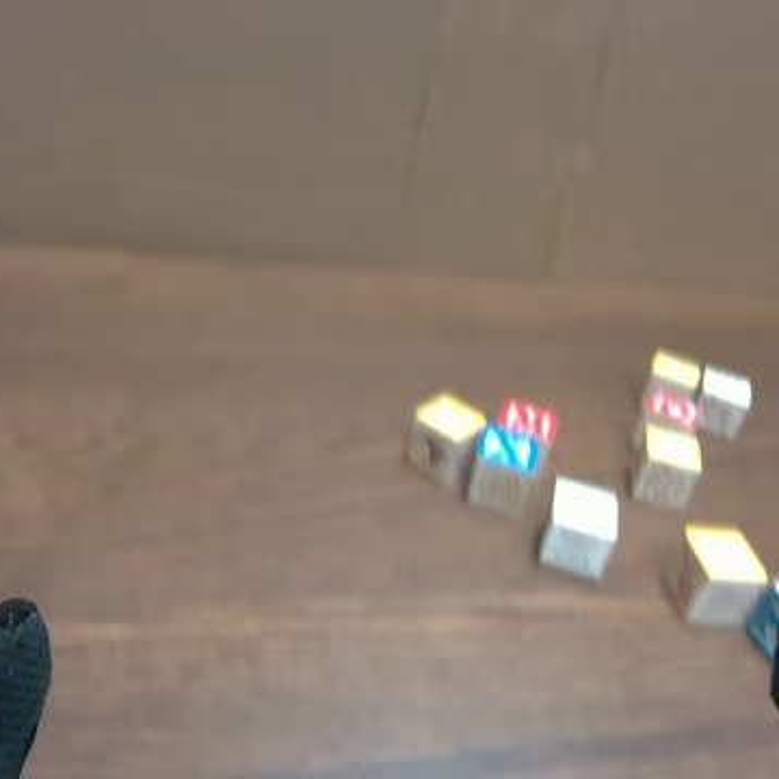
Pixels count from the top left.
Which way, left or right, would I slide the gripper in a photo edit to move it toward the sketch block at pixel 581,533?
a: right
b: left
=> a
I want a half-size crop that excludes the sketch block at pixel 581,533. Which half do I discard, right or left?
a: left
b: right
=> b
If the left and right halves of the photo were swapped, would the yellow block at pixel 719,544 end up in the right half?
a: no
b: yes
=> a
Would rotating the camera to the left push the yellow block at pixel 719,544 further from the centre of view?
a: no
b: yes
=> b
